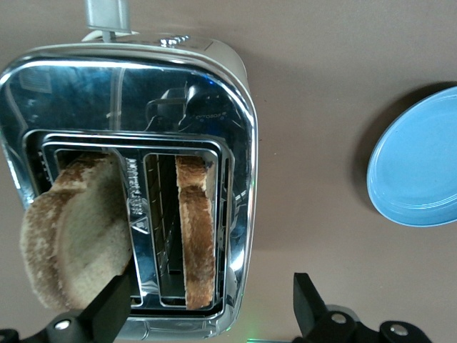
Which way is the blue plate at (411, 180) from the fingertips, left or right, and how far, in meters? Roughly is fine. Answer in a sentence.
The sideways correction needed to align the end effector with the blue plate at (411, 180) is 0.26 meters to the right.
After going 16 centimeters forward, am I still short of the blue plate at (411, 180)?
Yes.
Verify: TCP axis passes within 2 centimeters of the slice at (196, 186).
No.
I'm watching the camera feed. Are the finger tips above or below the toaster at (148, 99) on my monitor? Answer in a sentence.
The finger tips appear below the toaster at (148, 99) in the camera image.
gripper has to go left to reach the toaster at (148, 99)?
Yes.
